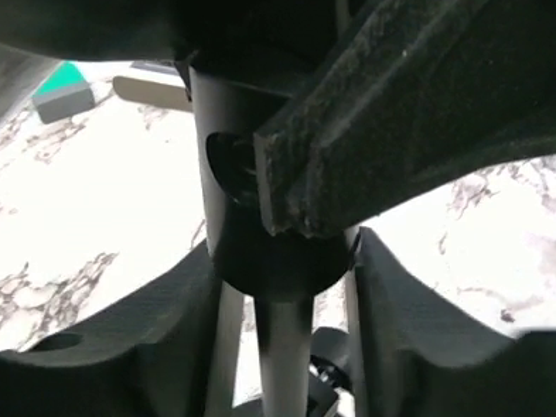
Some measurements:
* **the surface at x=485, y=146 depth (from camera):** 2.9 in
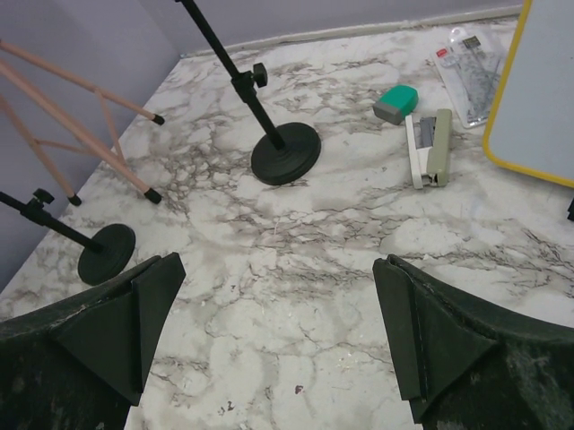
* **the surface at x=35, y=408 depth (from camera):** 2.7 in
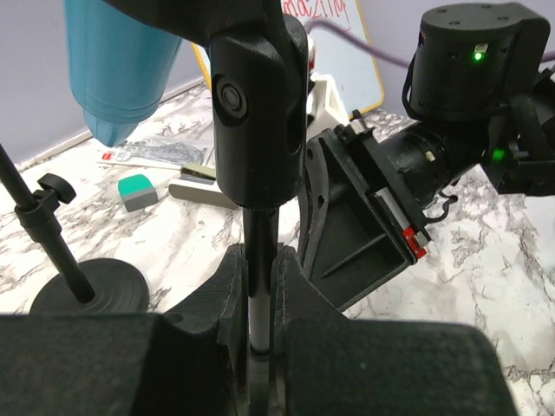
* **the surface at x=534, y=308 depth (from camera):** 15.0 in
